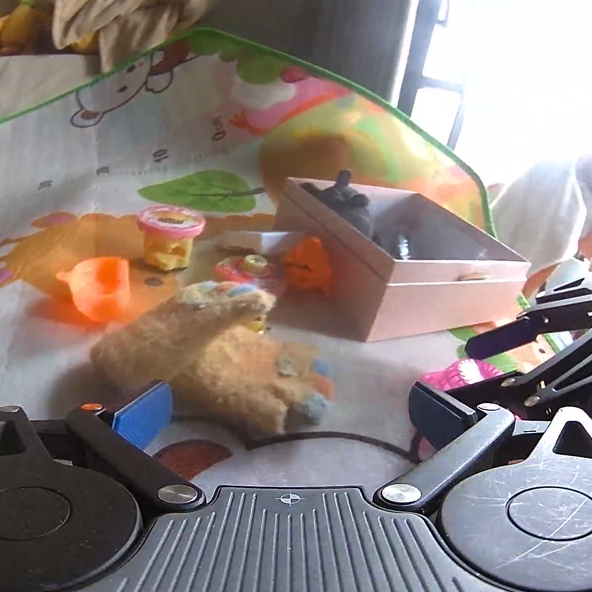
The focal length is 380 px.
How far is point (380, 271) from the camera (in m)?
0.256
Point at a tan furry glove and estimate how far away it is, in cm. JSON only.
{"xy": [227, 357], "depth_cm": 19.1}
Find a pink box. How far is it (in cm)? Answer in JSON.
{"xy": [415, 282], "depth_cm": 25.9}
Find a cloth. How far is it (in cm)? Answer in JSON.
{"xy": [126, 4], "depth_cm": 66.9}
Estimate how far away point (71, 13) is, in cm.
63.4
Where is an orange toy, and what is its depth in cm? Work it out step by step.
Pixel: (308, 264)
Opposite edges: (303, 238), (307, 291)
Size in the image = √((307 − 303)² + (291 − 238)²) = 53 px
True size ≈ 4.1 cm
Depth = focal length × true size ÷ size in the image = 380 × 4.1 ÷ 53 = 29.4 cm
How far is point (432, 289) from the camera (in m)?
0.271
